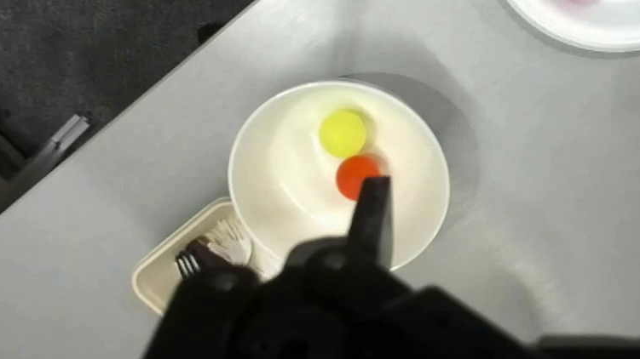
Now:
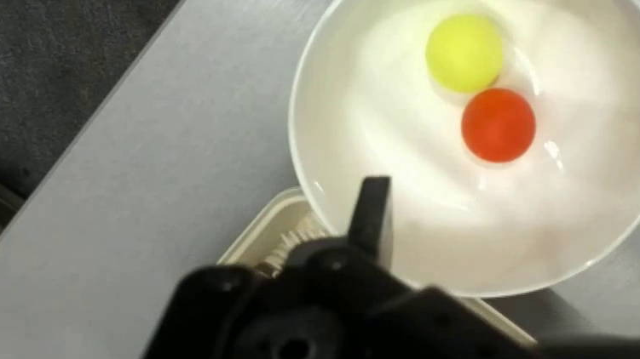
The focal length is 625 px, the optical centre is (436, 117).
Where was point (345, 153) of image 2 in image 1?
[262, 181]
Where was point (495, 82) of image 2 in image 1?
[360, 151]
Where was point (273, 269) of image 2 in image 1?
[208, 241]
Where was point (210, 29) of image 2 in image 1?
[191, 88]
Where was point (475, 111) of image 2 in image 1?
[343, 168]
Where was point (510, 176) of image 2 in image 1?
hidden
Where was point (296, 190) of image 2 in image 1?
[227, 198]
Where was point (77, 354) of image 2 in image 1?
[65, 276]
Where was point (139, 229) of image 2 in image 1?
[123, 201]
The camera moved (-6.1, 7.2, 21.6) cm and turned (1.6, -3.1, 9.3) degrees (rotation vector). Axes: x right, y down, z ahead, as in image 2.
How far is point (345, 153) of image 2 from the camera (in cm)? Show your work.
In image 1: (262, 181)
Lens distortion: small
With the camera's turn undone = (262, 181) rotated by (-1.6, 3.1, -9.3) degrees = (311, 222)
Disparity in y = 222 - 153 = 69 px
Pixels from centre = 222 - 117 = 105 px
Depth = (focal length * move down - pixels from centre * move ahead) / disparity = (625 * 7.2 - 105 * 21.6) / 69 = (4500 - 2268) / 69 = 2232 / 69 = 32.3 cm
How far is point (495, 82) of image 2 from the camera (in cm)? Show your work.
In image 1: (360, 151)
Lens distortion: small
With the camera's turn undone = (360, 151) rotated by (-1.6, 3.1, -9.3) degrees = (402, 177)
Disparity in y = 177 - 82 = 95 px
Pixels from centre = 177 - 117 = 60 px
Depth = (focal length * move down - pixels from centre * move ahead) / disparity = (625 * 7.2 - 60 * 21.6) / 95 = (4500 - 1296) / 95 = 3204 / 95 = 33.7 cm
